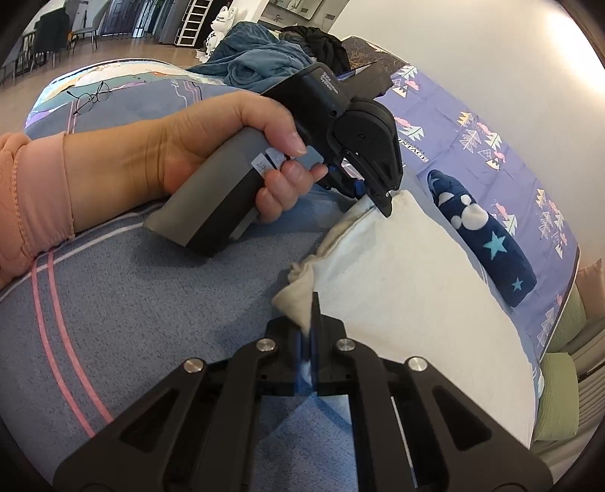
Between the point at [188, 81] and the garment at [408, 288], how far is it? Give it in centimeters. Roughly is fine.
Roughly 73cm.

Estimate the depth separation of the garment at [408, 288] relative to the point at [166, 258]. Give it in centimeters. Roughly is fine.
Roughly 7cm.

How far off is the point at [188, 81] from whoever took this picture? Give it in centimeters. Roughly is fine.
Roughly 50cm.

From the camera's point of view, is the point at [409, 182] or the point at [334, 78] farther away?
The point at [409, 182].

